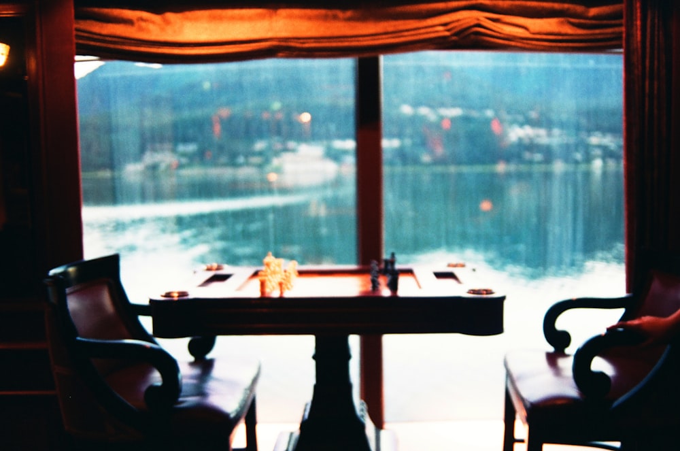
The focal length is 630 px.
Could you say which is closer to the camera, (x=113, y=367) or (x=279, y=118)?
(x=113, y=367)

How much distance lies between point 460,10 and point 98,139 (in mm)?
2042

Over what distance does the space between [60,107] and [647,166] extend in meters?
2.87

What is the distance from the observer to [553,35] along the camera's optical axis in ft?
10.4

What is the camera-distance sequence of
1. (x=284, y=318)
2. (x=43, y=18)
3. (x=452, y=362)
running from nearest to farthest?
(x=284, y=318) < (x=43, y=18) < (x=452, y=362)

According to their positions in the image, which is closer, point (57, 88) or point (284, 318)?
point (284, 318)

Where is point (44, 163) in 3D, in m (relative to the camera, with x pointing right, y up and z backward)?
(-1.43, 0.30, -3.05)

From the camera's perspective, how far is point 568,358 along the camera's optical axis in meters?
2.73

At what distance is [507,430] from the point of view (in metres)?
2.87

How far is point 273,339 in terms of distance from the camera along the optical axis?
3.64 m

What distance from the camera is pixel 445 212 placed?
3.59 meters

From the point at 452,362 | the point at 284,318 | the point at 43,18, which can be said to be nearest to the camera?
the point at 284,318

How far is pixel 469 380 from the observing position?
11.9 feet

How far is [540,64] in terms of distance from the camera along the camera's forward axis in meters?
3.48

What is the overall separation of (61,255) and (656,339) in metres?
2.62

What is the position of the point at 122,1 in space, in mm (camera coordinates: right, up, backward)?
(-1081, 1114, -3143)

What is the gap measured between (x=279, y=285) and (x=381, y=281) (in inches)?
19.7

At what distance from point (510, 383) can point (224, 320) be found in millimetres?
1252

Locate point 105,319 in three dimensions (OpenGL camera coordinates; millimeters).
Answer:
(-1007, -404, -2715)

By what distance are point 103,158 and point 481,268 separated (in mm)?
2201

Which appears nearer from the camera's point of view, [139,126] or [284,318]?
[284,318]

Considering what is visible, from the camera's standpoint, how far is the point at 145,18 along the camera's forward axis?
312cm

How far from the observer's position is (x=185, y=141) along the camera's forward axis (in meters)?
3.50
